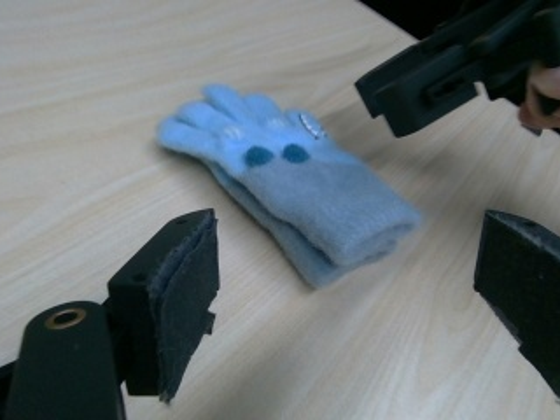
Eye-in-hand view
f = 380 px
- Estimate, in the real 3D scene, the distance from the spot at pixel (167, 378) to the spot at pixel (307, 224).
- 100mm
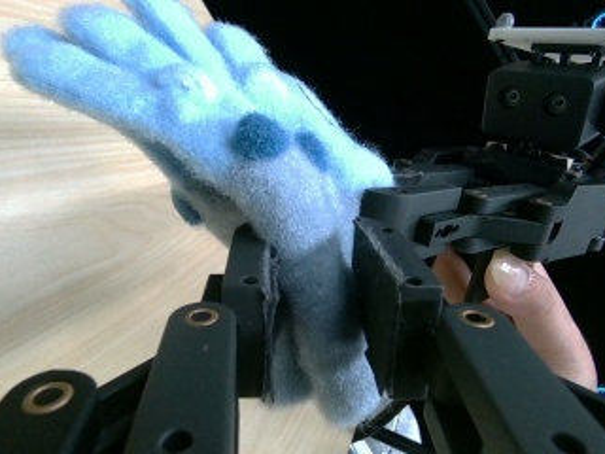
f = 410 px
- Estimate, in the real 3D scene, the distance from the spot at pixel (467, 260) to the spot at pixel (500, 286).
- 29mm
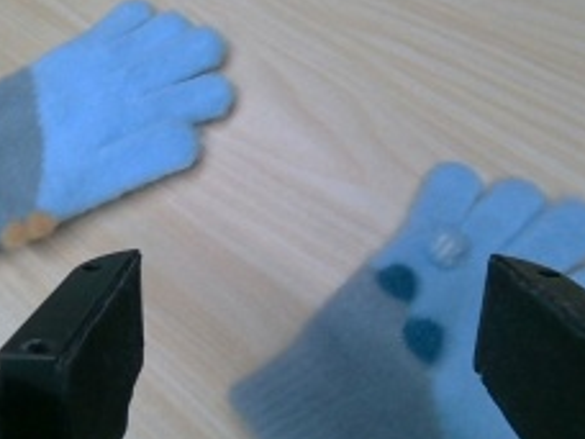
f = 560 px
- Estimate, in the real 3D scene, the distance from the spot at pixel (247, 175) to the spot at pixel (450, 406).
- 106mm
